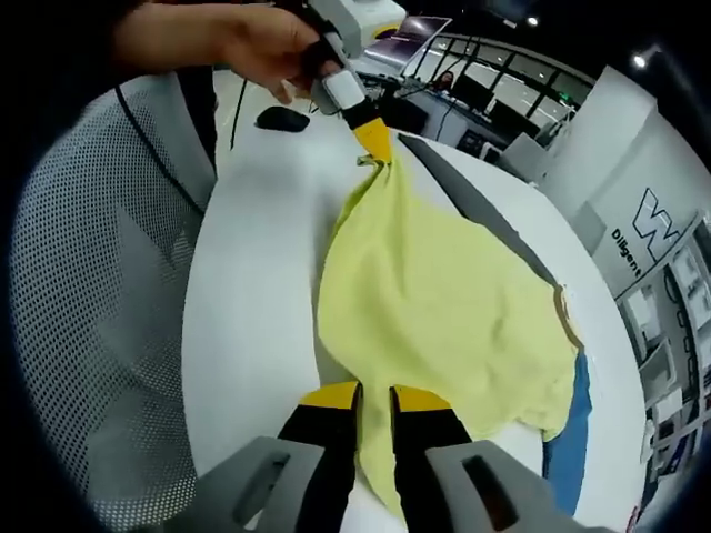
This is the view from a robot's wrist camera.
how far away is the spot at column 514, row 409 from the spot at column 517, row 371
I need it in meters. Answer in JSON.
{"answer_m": 0.039}

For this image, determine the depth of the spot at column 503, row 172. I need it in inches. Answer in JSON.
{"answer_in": 25.8}

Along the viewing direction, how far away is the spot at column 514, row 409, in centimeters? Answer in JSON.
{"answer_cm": 15.7}

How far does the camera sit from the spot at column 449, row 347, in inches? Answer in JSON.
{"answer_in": 7.3}

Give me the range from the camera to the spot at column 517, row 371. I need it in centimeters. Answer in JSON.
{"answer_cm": 18.1}

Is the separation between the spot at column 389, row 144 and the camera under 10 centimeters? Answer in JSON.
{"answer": false}

